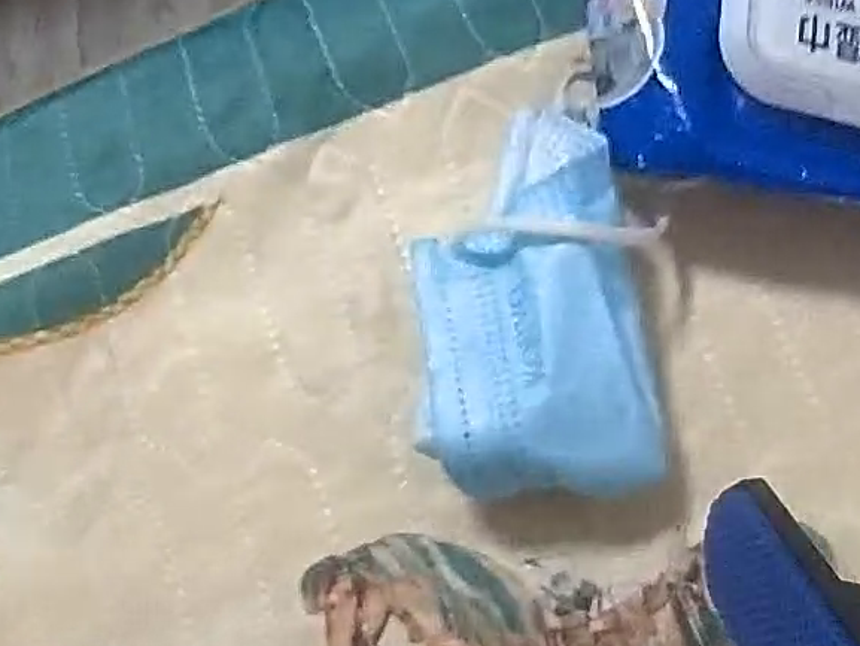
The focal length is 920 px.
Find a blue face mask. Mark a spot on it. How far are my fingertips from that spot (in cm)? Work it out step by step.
Where the fingertips would meet: at (341, 485), depth ≈ 13.1 cm
Blue face mask: at (528, 306), depth ≈ 17.8 cm
Forward = object depth - fingertip depth = 17.8 - 13.1 = 4.7 cm
Right of the fingertips ≈ 3.7 cm
Down from the fingertips ≈ -2.3 cm
Total distance = √(forward² + right² + down²) = √(4.7² + 3.7² + (-2.3)²) = 6.4 cm
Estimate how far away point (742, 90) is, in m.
0.186
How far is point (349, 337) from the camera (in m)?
0.213
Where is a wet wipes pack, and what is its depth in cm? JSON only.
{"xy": [808, 30], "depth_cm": 18.3}
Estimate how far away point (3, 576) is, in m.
0.200
